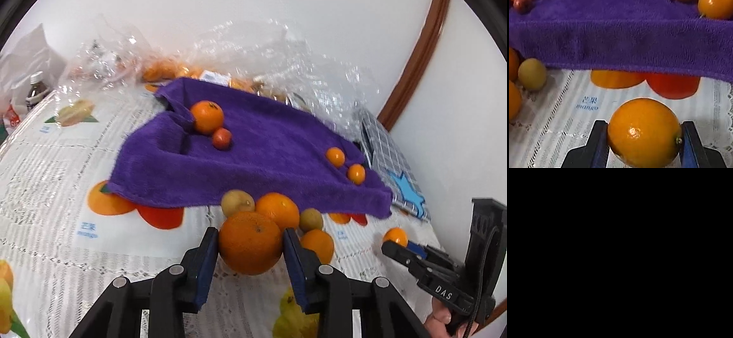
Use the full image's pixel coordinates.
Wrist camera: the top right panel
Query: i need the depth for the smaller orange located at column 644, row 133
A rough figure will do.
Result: 10 cm
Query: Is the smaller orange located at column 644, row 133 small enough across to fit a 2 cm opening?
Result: no
